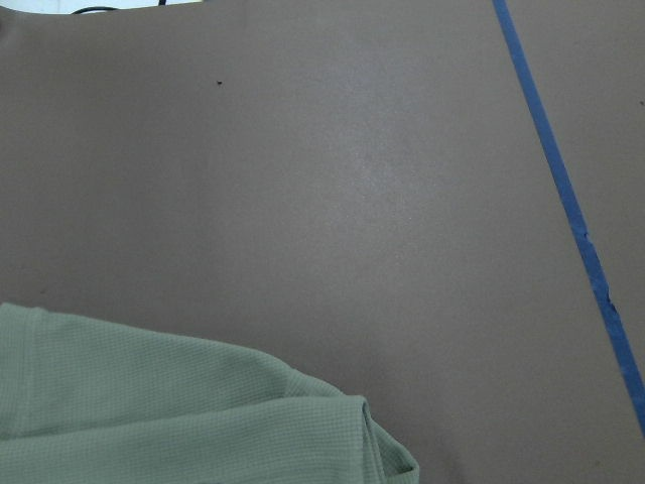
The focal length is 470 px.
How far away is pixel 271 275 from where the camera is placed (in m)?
0.273

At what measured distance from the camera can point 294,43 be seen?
34.1 centimetres

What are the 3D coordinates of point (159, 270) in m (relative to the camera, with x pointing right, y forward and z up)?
(-0.097, 0.276, -0.018)

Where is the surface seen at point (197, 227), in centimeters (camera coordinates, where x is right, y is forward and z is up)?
(-7.8, 28.6, 0.8)

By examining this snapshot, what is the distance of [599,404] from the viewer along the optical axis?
0.253 m

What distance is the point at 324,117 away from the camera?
0.318m

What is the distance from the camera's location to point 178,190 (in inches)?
11.64

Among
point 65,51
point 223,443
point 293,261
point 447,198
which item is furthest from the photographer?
point 65,51

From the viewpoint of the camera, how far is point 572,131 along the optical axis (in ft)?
1.038

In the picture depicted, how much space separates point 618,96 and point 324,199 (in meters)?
0.223

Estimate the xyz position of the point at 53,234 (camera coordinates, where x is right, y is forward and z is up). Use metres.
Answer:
(-0.164, 0.283, 0.004)

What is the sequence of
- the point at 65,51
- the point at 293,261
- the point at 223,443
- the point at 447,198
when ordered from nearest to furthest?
the point at 223,443, the point at 293,261, the point at 447,198, the point at 65,51

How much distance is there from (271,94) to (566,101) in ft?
0.677

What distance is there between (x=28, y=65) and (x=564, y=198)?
37.9cm

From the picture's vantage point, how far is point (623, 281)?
0.279 m

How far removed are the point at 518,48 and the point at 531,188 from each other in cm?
11.4

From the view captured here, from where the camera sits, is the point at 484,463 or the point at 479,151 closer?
the point at 484,463

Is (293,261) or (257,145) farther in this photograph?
(257,145)

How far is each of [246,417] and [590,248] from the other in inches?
8.90

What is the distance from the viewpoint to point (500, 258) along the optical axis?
0.929 ft

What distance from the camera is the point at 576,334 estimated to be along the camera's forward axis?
0.876 feet

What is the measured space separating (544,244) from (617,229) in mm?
49

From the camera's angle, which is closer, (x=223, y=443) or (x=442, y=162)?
(x=223, y=443)
